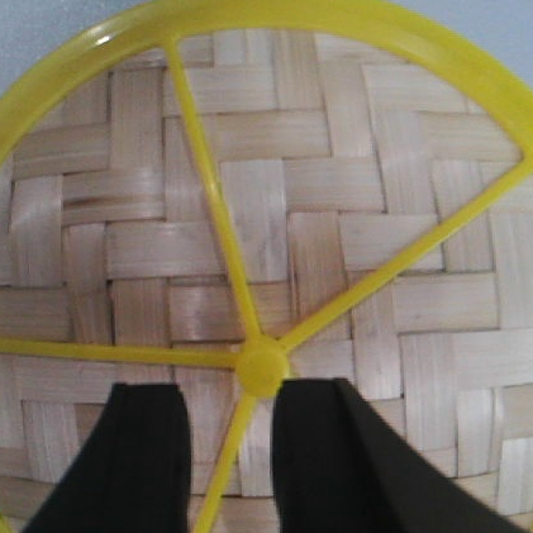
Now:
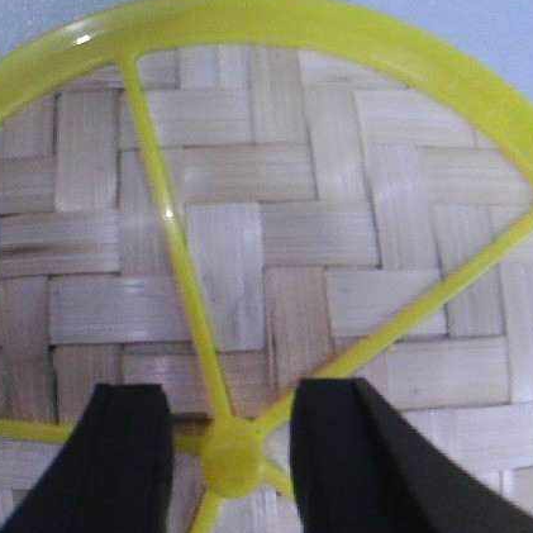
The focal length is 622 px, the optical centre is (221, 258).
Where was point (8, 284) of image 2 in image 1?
[71, 230]
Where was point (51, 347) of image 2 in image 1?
[108, 281]
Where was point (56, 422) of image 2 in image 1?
[113, 344]
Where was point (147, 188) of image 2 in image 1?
[188, 148]
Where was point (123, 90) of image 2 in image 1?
[166, 68]
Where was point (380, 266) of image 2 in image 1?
[386, 211]
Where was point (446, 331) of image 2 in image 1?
[442, 266]
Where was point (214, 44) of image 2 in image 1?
[243, 29]
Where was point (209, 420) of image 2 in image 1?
[241, 340]
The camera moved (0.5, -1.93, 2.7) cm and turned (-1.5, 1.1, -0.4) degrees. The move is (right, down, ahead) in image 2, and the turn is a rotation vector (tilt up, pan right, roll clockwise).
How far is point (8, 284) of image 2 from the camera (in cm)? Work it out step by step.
Match in image 1: (71, 230)
Lens distortion: small
Corrected for the turn = (71, 230) rotated by (1.5, -1.1, 0.4) degrees = (58, 212)
Parallax in y = 212 - 284 = -72 px
Pixels from centre = 212 - 258 = -46 px
Depth = (focal length · move down - pixels from centre · move ahead) / parallax = (622 · (-1.93) - (-46) · 2.7) / (-72) = (-1200.46 - (-124.2)) / (-72) = -1076.26 / (-72) = 14.9 cm
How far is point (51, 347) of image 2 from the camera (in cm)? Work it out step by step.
Match in image 1: (108, 281)
Lens distortion: small
Corrected for the turn = (108, 281) rotated by (1.5, -1.1, 0.4) degrees = (96, 264)
Parallax in y = 264 - 347 = -83 px
Pixels from centre = 264 - 258 = 6 px
Depth = (focal length · move down - pixels from centre · move ahead) / parallax = (622 · (-1.93) - 6 · 2.7) / (-83) = (-1200.46 - 16.2) / (-83) = -1216.66 / (-83) = 14.7 cm
